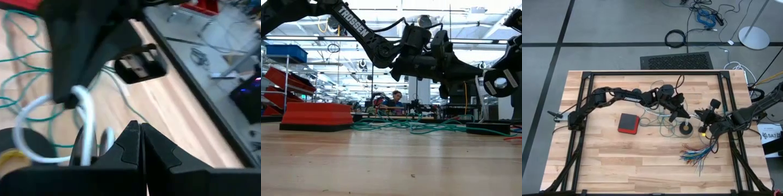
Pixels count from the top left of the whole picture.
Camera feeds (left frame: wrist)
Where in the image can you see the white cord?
[87,115]

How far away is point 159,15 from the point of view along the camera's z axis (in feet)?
9.424

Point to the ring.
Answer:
(3,155)

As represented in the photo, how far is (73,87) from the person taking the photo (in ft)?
0.337

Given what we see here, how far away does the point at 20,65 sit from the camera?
0.822 ft

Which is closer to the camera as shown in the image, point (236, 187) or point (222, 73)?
point (236, 187)

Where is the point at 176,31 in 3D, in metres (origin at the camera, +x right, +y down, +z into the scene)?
(0.717, -1.037, 2.785)

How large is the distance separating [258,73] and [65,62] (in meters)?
2.507

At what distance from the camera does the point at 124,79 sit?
0.211 metres

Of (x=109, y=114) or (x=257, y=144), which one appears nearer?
(x=109, y=114)

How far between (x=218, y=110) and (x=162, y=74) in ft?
0.894

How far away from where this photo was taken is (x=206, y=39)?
3.190m

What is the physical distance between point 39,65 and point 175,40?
2.559m

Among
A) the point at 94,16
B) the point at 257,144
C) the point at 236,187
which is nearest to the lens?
the point at 236,187

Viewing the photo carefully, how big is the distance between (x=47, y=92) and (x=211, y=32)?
3973 mm

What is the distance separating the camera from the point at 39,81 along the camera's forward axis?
24.9cm

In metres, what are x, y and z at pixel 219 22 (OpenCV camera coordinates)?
(2.132, -1.835, 4.313)

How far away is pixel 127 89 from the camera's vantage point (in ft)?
1.082

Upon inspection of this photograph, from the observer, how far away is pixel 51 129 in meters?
0.217
